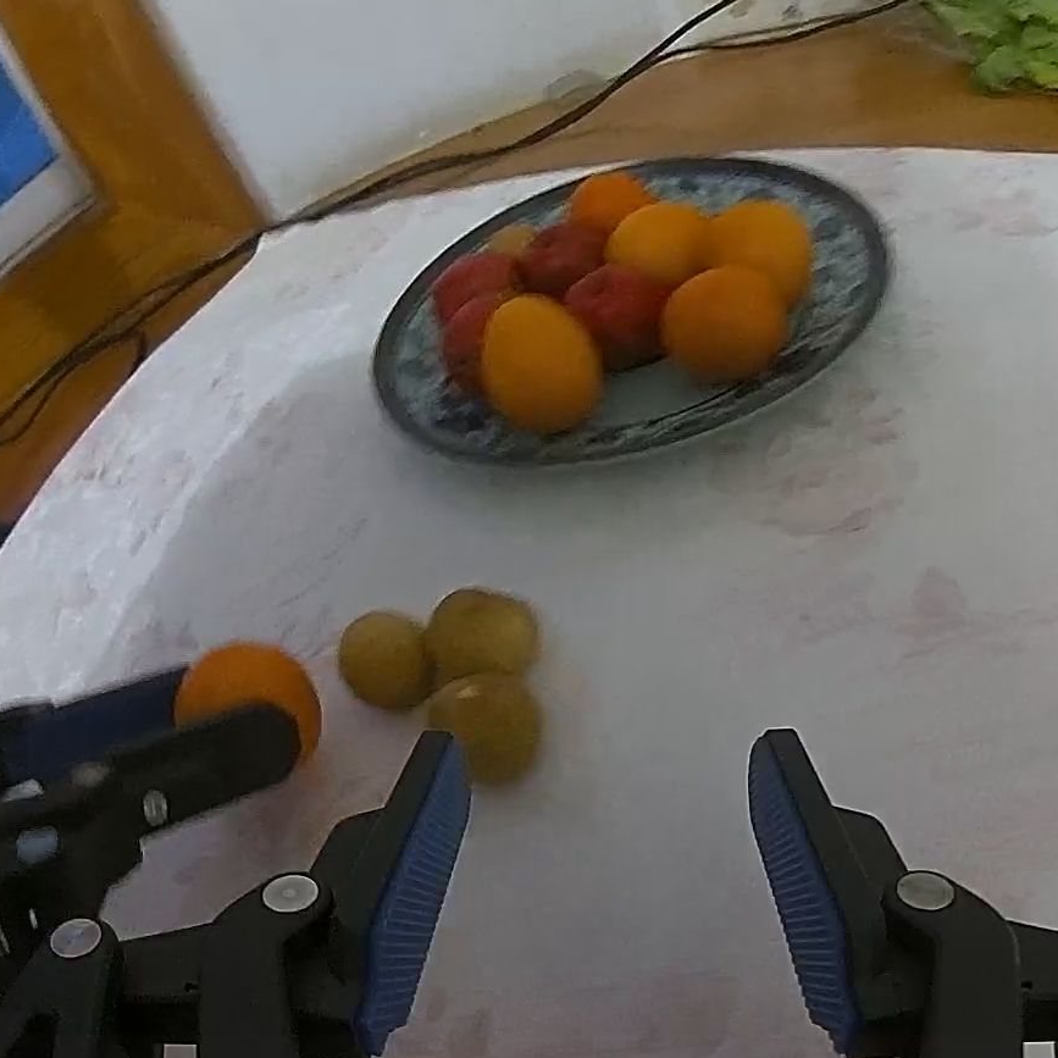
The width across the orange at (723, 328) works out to 1.3 in.
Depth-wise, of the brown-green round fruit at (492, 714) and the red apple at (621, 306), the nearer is the brown-green round fruit.
